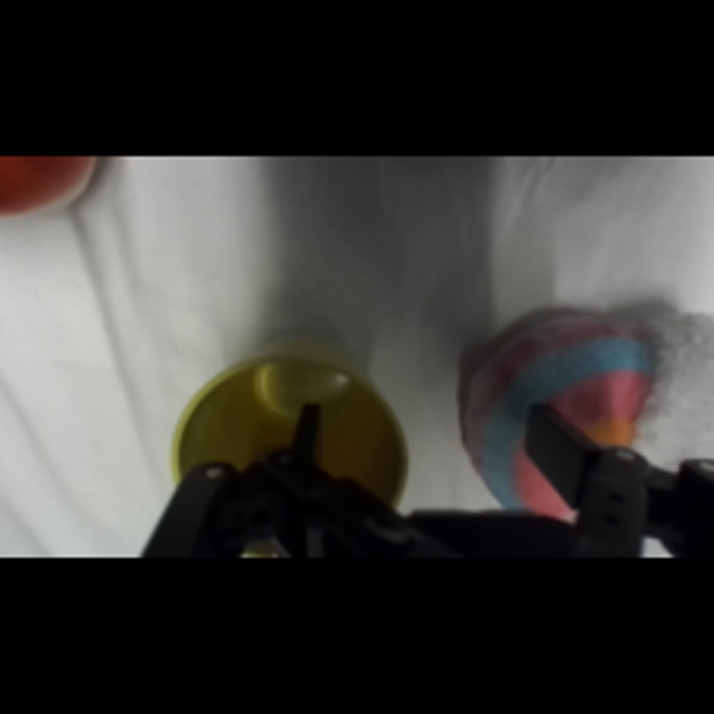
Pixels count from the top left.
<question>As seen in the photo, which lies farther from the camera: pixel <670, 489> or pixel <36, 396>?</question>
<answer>Pixel <36, 396></answer>
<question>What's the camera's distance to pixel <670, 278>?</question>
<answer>196 millimeters</answer>
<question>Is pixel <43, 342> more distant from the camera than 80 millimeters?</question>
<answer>Yes</answer>
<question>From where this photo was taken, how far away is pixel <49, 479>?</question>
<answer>218 millimeters</answer>
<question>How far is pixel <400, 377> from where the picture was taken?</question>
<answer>206 millimeters</answer>
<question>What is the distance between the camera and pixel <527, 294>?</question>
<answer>196 millimeters</answer>
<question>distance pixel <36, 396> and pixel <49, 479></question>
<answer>50 millimeters</answer>
